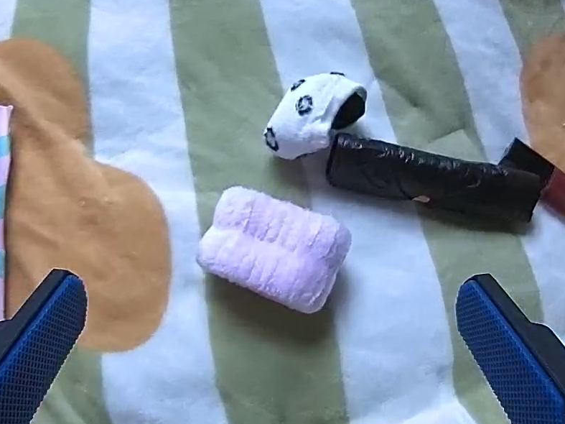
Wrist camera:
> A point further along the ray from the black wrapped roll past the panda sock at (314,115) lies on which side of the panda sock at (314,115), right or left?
left
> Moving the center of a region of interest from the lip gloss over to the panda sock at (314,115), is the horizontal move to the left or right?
left
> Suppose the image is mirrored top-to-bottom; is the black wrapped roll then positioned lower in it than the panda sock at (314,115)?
no
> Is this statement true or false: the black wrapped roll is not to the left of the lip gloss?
false
